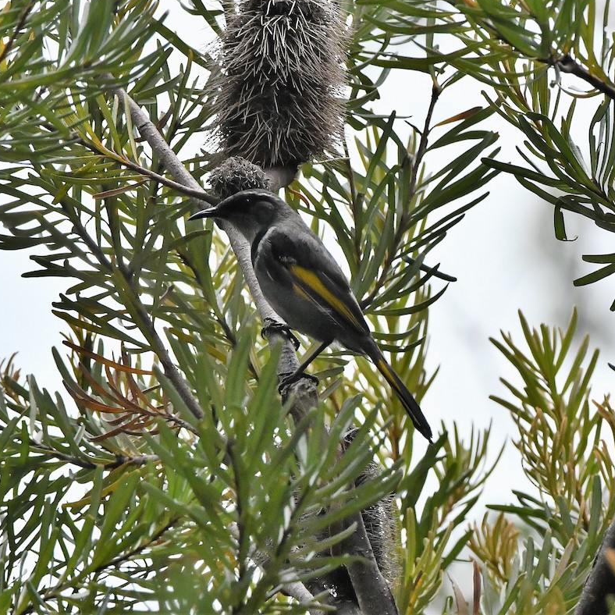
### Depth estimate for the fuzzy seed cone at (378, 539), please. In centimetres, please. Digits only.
64.3

